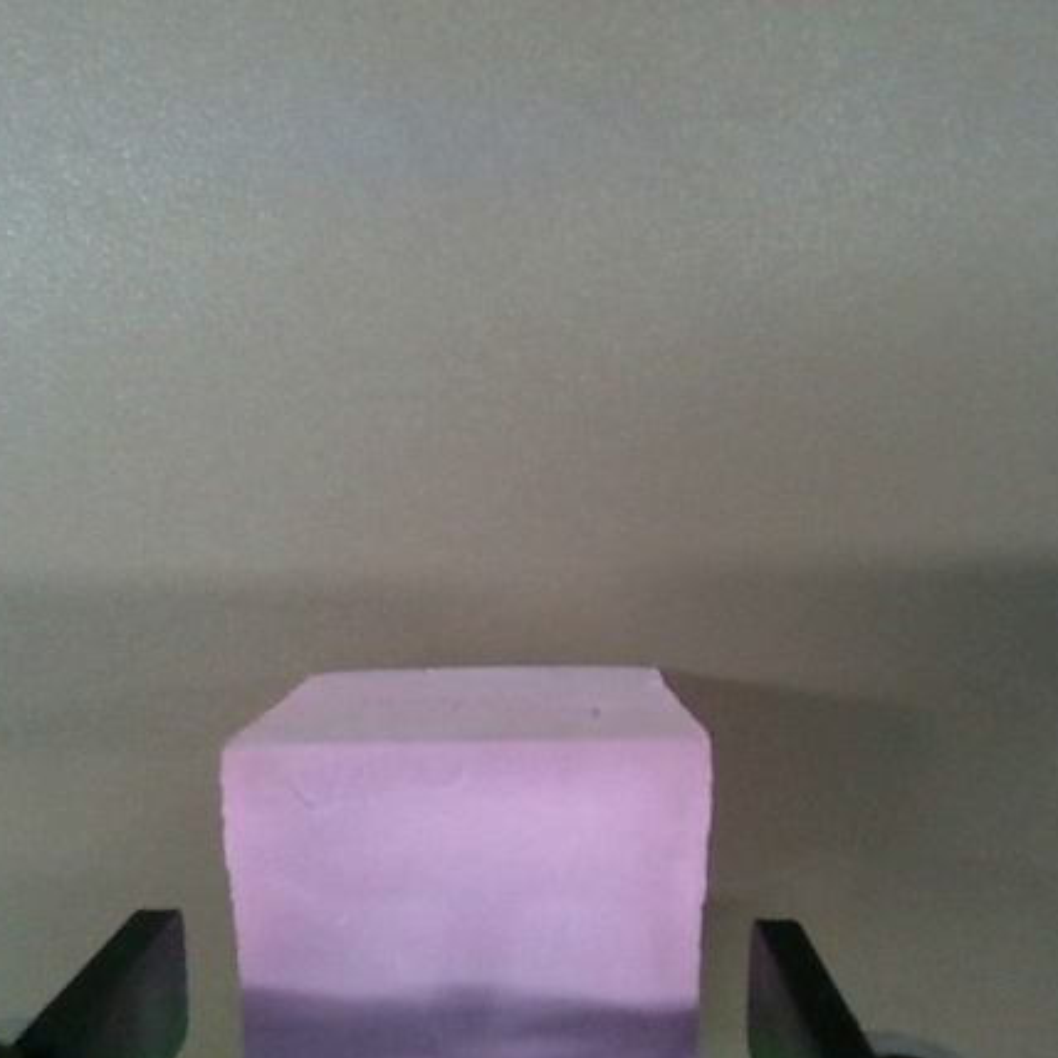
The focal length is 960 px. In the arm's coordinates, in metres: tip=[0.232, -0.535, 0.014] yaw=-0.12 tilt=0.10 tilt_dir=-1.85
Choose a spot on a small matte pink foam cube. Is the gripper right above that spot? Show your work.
Small matte pink foam cube: at (468, 846)
Spot straight below the gripper: (469, 966)
Error right in the image ≈ 0.004 m
Error up in the image ≈ 0.040 m
Image right, in the arm's axes = (cos(yaw), sin(yaw)) = (cos(-0.12), sin(-0.12)) = (0.993, -0.120)
Image up, in the arm's axes = (-sin(yaw), cos(yaw)) = (0.120, 0.993)
Move = error right · image right + error up · image up = 0.004 · (0.993, -0.120) + 0.040 · (0.120, 0.993) = (0.009, 0.039) m
New position = tip + move = (0.232, -0.535) + (0.009, 0.039) = (0.241, -0.496) m
Distance to move = √(0.009² + 0.039²) = 0.040 m
Lined up (within 0.02 m)? 0.040 ≥ 0.02, so no
